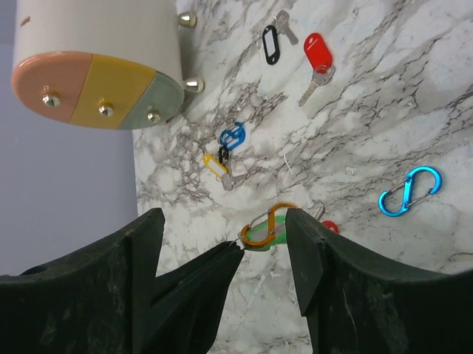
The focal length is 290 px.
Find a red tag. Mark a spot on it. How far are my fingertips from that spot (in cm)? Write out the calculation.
Where the fingertips would meet: at (224, 214), depth ≈ 14.9 cm
Red tag: at (319, 55), depth ≈ 29.2 cm
Forward = object depth - fingertip depth = 29.2 - 14.9 = 14.3 cm
Right of the fingertips ≈ 8.9 cm
Down from the fingertips ≈ -14.2 cm
Distance = √(forward² + right² + down²) = √(14.3² + 8.9² + (-14.2)²) = 22.0 cm
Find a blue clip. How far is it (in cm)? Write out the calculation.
Position in the image: (408, 184)
Opposite edges: (381, 209), (437, 172)
Size in pixels = √((437 - 381)² + (209 - 172)²) = 67 px
True size ≈ 5.1 cm
Distance = focal length × true size / size in pixels = 290 × 5.1 / 67 = 22.1 cm
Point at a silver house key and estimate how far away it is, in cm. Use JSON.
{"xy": [281, 18], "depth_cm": 33.8}
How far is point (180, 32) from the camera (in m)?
0.553
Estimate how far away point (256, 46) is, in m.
0.375
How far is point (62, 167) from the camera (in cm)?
70.3
